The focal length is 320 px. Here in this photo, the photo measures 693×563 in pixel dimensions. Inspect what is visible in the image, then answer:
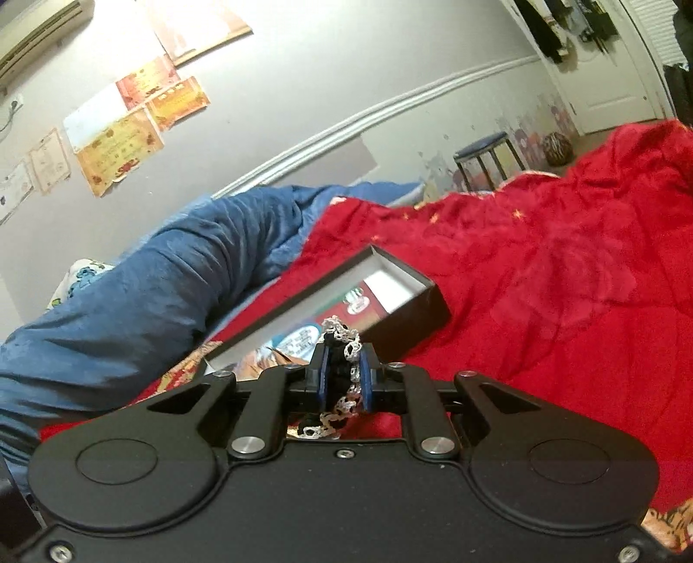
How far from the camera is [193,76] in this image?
115.5 cm

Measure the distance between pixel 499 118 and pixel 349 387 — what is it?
2.19 meters

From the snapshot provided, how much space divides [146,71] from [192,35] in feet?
0.94

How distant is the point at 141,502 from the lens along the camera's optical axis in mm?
34

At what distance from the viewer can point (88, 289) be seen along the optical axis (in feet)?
1.94

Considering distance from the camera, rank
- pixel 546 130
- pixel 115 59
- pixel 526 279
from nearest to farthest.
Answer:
pixel 526 279, pixel 115 59, pixel 546 130

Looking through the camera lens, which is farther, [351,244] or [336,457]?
[351,244]

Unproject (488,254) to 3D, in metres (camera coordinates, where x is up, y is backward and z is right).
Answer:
(0.020, -0.329, 0.157)

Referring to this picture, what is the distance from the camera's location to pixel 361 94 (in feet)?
4.71

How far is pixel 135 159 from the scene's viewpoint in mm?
1106

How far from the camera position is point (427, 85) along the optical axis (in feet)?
5.12

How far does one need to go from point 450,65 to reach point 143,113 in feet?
5.67

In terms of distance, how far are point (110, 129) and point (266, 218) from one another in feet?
3.10

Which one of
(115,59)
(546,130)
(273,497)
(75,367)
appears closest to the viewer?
(273,497)

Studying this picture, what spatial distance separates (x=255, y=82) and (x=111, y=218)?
881 millimetres

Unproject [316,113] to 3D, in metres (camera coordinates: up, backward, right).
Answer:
(0.739, -1.368, -0.131)

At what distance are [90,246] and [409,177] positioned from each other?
1527 mm

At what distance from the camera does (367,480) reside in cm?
4.7

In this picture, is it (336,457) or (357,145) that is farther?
(357,145)

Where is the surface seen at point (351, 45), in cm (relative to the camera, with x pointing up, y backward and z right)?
(120.2, -139.8, 3.3)

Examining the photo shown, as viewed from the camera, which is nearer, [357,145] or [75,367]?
[75,367]

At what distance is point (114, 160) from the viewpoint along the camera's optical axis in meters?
1.07

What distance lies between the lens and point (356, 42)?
1.41 m
